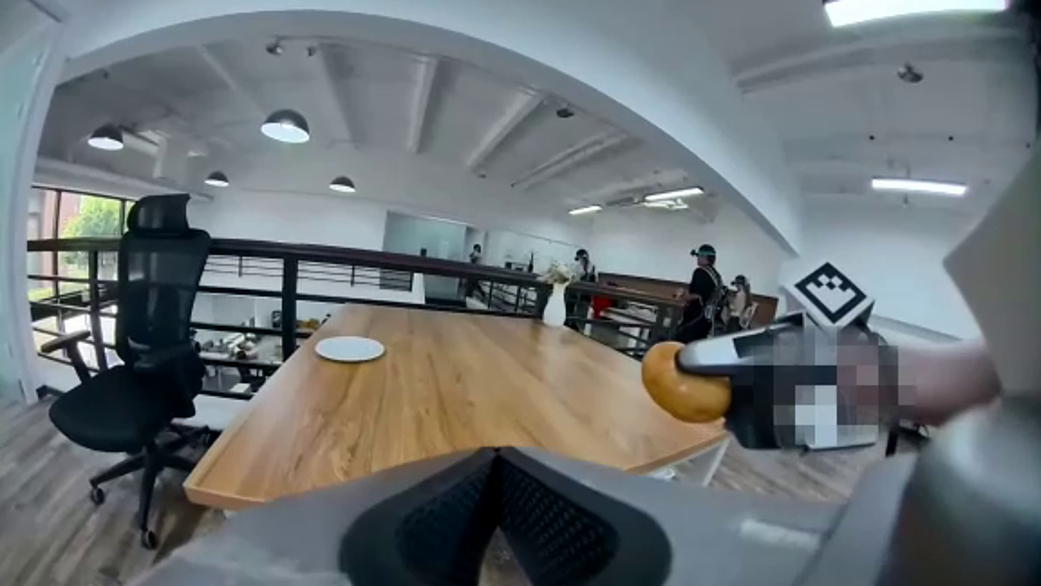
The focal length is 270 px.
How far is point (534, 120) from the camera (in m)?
3.94
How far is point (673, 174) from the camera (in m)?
4.34
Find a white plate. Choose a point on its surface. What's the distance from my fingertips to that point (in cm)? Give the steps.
Where the fingertips would meet: at (502, 431), depth ≈ 11.0 cm
White plate: at (351, 353), depth ≈ 56.8 cm
Ahead = object depth − fingertip depth = 56.8 − 11.0 = 45.8 cm
Right of the fingertips ≈ -30.1 cm
Down from the fingertips ≈ 5.2 cm
Distance = √(ahead² + right² + down²) = √(45.8² + (-30.1)² + 5.2²) = 55.1 cm
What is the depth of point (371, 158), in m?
5.66
